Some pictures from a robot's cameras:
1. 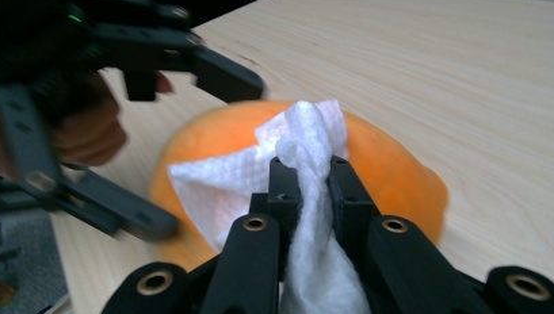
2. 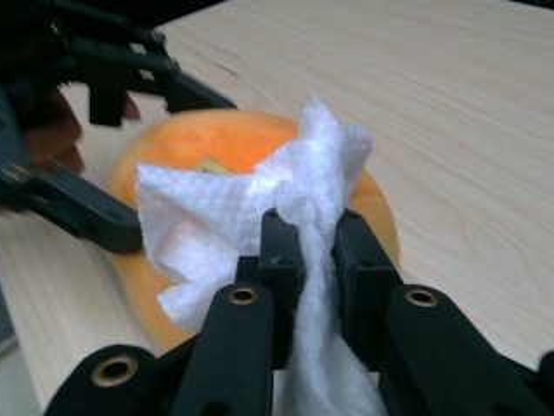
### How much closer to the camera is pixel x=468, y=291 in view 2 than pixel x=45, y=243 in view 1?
870 millimeters

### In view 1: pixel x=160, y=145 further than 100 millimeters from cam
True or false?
True

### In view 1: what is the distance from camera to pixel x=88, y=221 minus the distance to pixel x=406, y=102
-169 millimeters

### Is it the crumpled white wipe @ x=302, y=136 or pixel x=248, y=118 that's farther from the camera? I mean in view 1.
Pixel x=248, y=118

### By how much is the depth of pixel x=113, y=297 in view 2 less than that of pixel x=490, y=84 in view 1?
51 millimeters

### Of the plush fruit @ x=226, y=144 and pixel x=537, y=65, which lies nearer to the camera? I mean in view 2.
The plush fruit @ x=226, y=144

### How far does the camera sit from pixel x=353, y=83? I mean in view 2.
364 millimeters

